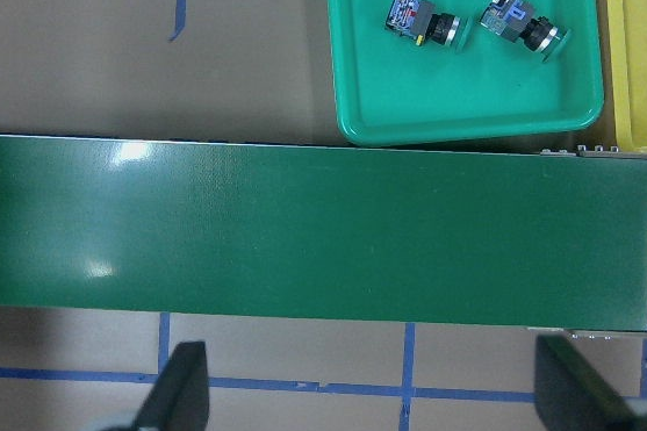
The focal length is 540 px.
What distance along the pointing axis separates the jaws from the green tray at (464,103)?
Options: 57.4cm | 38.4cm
38.4cm
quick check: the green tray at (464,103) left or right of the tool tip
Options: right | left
right
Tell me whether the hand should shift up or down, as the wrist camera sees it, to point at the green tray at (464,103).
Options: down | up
up
